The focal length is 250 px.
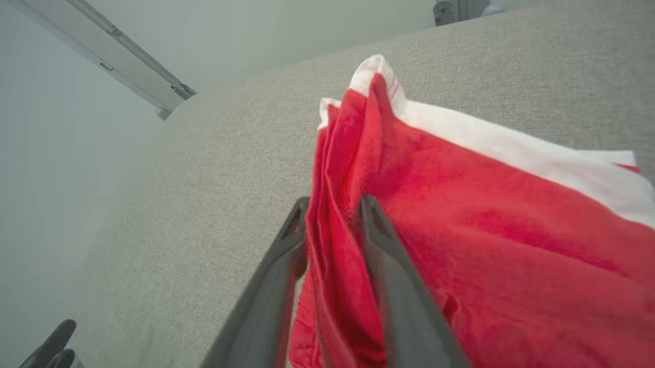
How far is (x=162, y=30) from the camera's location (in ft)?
2.110

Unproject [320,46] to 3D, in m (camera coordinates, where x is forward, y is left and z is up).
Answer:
(0.590, 0.015, 0.330)

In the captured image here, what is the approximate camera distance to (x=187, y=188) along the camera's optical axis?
0.998 ft

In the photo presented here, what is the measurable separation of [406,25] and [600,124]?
18.48 inches

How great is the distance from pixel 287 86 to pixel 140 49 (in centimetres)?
72.5

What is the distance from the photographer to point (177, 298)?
22.8 centimetres

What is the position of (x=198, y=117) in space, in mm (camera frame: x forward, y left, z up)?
(385, 199, 105)

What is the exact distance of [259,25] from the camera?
0.572 m

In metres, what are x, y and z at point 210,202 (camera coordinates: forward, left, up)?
(0.270, 0.126, -0.019)

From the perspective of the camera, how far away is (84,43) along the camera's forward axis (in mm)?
635

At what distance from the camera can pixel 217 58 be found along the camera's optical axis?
70.2 cm

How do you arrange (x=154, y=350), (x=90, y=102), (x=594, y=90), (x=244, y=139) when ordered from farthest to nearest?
(x=90, y=102)
(x=244, y=139)
(x=154, y=350)
(x=594, y=90)

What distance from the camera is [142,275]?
271 mm

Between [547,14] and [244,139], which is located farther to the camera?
[244,139]

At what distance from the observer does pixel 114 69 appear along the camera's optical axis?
71.3 cm

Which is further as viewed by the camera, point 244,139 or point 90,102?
point 90,102

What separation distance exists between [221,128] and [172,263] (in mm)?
174

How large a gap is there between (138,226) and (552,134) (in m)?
0.427

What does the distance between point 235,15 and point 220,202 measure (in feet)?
1.672

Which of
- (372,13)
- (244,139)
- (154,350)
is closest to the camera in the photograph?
(154,350)

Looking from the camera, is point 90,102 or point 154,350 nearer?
point 154,350

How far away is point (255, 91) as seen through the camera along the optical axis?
1.103 feet

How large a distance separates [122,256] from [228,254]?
19.5 centimetres
